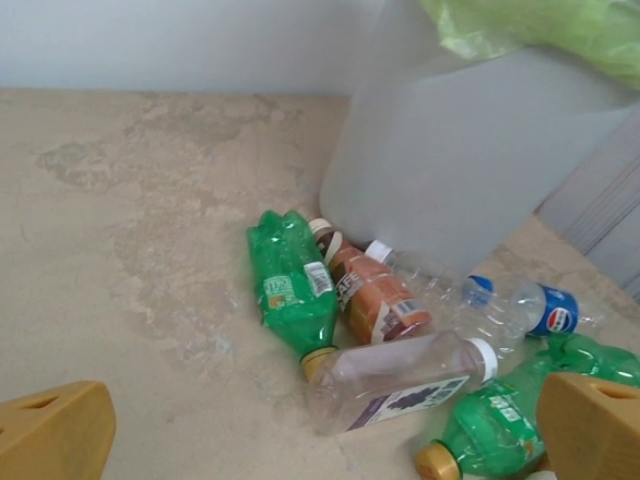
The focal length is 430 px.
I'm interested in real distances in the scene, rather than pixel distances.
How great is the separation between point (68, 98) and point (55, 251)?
0.252 meters

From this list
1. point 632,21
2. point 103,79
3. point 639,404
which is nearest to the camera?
point 639,404

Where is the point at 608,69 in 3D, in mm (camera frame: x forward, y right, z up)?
(287, 197, 116)

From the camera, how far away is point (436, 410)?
0.360 metres

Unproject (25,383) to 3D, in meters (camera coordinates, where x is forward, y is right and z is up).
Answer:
(0.273, -0.191, -0.093)

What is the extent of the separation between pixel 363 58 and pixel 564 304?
20.76 inches

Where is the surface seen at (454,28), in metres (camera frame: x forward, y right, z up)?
(0.290, 0.092, 0.145)

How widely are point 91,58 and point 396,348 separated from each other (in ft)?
1.679

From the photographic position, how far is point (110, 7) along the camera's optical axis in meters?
0.503

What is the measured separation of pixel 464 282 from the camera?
1.339ft

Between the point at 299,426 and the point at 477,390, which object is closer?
the point at 299,426

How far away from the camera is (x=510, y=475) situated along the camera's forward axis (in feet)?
1.086

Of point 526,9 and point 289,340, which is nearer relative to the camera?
point 526,9

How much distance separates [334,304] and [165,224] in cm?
18.4

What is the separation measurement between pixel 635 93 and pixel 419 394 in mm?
270

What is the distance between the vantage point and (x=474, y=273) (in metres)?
0.521

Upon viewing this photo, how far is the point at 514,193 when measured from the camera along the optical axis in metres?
0.385

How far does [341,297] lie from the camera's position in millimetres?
378

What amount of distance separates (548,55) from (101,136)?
1.454ft

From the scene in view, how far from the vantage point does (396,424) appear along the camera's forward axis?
34.0 cm

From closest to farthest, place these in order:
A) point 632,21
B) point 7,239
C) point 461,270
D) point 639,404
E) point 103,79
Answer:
point 639,404, point 632,21, point 7,239, point 461,270, point 103,79

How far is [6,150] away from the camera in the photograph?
1.354 ft

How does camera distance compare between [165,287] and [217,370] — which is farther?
[165,287]
